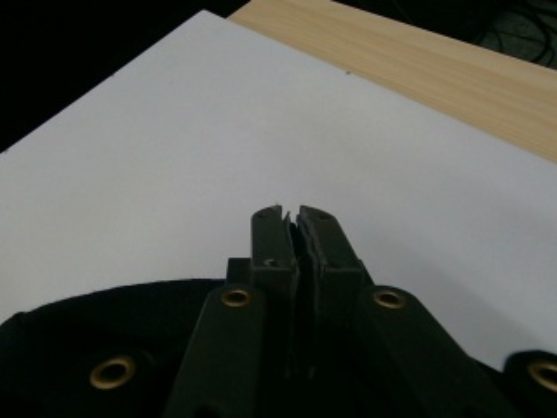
Euclidean the spot at pixel [357, 122]–the bare board near [188, 148]: 12.7 centimeters
depth of the bare board near [188, 148]: 29.0 centimeters
farther-by the spot at pixel [169, 91] vs the spot at pixel [357, 122]: 6.8 centimeters
measured depth of the spot at pixel [115, 276]: 23.8 centimeters
the spot at pixel [169, 91] / the spot at pixel [336, 267] distance: 30.4 centimeters
